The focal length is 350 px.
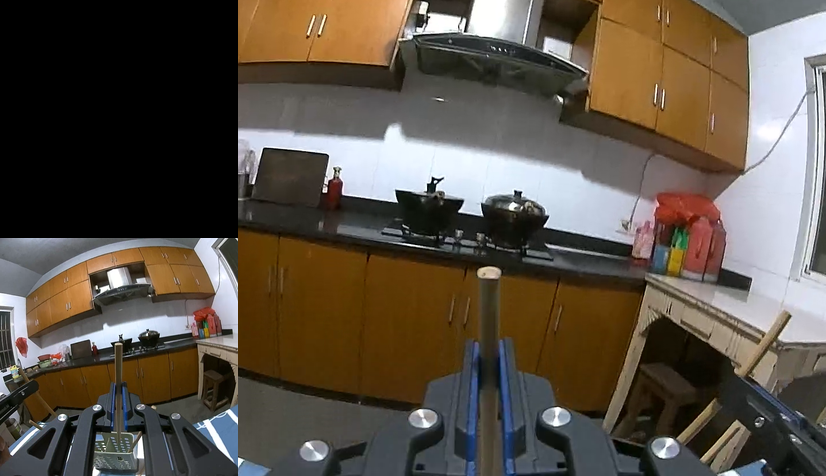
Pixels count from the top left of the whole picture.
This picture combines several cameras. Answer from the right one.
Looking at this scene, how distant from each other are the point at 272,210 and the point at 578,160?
1.649 metres

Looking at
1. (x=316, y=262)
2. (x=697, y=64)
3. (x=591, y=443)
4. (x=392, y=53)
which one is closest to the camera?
(x=591, y=443)

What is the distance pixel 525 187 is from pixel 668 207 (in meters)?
0.890

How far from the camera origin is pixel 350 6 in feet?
4.034

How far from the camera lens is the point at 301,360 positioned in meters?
1.212

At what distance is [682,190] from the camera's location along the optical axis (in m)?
2.226

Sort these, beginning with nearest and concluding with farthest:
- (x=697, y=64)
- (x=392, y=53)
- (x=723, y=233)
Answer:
(x=392, y=53) → (x=697, y=64) → (x=723, y=233)

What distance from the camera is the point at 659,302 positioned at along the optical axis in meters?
1.391

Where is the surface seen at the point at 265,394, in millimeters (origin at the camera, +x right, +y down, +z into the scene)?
(-1160, 680, 1110)

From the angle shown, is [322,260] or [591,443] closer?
[591,443]

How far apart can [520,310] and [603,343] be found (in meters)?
0.438

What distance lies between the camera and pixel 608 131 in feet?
6.323

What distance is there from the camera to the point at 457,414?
0.077 m

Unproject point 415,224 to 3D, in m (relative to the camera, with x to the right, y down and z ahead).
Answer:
(-0.513, -0.065, 1.503)

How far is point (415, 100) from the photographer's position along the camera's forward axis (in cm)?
173.2

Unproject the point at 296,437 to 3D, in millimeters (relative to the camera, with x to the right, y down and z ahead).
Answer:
(-870, 749, 948)

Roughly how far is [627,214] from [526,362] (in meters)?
1.129

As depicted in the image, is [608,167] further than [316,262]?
Yes

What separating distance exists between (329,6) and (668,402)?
226.6 cm

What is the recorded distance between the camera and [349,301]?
1.233 meters

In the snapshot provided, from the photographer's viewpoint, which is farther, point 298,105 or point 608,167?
point 608,167

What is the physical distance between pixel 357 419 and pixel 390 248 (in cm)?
75.0

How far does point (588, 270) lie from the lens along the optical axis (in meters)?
1.508
